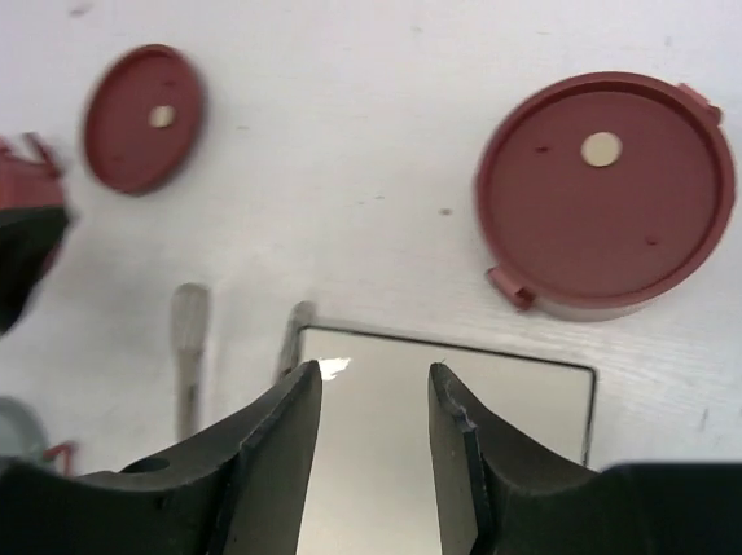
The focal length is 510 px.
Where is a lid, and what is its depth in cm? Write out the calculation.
Position in the image: (149, 102)
Edge pixels: (110, 186), (177, 52)
Size in the image = √((177 − 110)² + (186 − 52)²) = 150 px
Real size ≈ 14.2 cm
Depth = focal length × real size ÷ size in the image = 510 × 14.2 ÷ 150 = 48.3 cm
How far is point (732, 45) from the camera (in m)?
0.355
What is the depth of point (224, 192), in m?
0.457
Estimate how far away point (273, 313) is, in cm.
42.7
